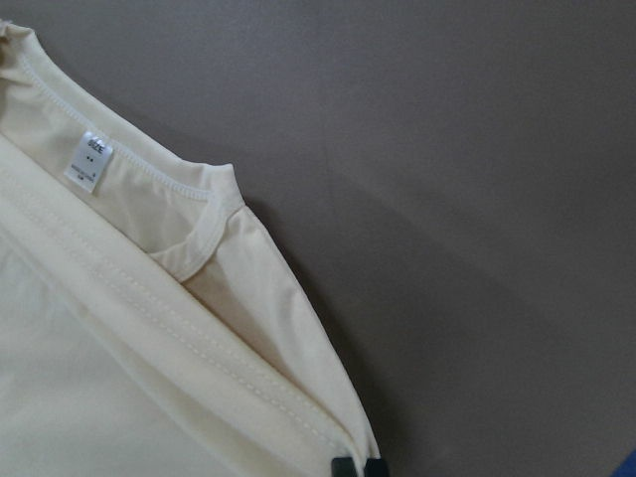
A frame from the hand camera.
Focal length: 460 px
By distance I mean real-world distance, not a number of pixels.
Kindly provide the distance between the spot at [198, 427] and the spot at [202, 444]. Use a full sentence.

The spot at [198, 427] and the spot at [202, 444] sit about 8 mm from each other.

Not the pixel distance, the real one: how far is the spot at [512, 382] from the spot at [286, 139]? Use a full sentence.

Taking depth into account, the spot at [512, 382] and the spot at [286, 139] are 143 mm apart.

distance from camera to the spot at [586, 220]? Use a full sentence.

Seen from the camera, the spot at [586, 220] lies at a depth of 182 mm.

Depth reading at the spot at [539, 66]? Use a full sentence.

In this image, the depth of the spot at [539, 66] is roughly 189 mm.

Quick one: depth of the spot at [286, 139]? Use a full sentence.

The spot at [286, 139] has a depth from the camera of 212 mm.

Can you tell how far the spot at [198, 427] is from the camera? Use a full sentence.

From the viewpoint of this photo, the spot at [198, 427] is 194 mm away.

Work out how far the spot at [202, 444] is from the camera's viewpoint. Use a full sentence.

From the lens, the spot at [202, 444] is about 195 mm away.

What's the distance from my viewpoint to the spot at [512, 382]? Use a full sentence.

The distance from the camera to the spot at [512, 382] is 188 mm.

